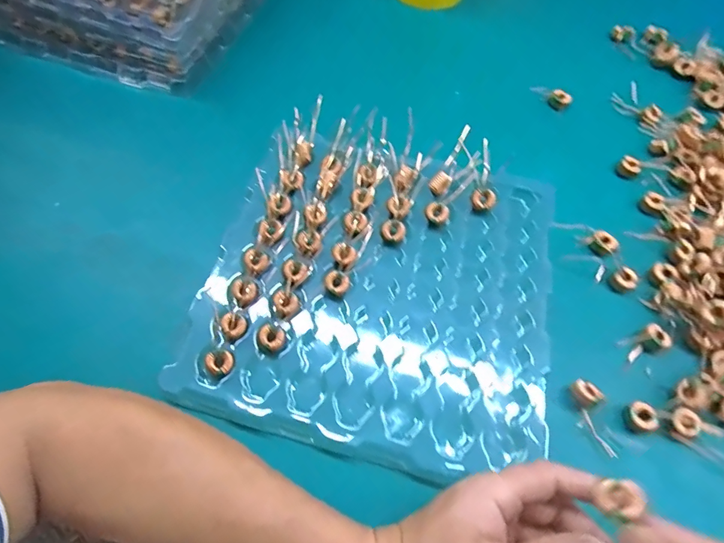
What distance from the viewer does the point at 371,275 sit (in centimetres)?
37.8

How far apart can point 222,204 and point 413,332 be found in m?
0.426

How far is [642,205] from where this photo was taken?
1.462 feet

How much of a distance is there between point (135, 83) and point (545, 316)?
50.8cm

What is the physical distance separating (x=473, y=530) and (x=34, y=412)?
26.0 cm

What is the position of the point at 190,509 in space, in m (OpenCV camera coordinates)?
(-0.101, 0.140, 0.242)

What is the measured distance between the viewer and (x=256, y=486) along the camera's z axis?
0.255 m

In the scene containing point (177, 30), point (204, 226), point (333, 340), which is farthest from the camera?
point (204, 226)

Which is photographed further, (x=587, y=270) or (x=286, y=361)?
(x=587, y=270)

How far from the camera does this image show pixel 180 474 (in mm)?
248

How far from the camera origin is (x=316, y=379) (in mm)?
334

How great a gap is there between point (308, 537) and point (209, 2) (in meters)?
0.514

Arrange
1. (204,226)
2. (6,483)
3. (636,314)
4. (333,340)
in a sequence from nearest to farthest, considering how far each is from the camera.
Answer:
1. (6,483)
2. (333,340)
3. (636,314)
4. (204,226)

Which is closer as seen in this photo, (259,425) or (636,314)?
(259,425)

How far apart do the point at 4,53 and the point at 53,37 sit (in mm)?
70

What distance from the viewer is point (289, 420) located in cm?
31.8

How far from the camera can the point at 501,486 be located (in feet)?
0.830

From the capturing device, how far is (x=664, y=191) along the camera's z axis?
0.443 meters

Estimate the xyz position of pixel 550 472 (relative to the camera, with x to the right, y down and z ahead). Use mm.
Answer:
(108, 117, 258)

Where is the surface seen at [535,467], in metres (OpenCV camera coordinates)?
(0.101, 0.116, 0.262)

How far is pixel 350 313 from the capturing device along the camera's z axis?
363 mm

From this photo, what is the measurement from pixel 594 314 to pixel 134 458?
0.376 meters

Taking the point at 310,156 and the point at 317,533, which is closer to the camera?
the point at 317,533
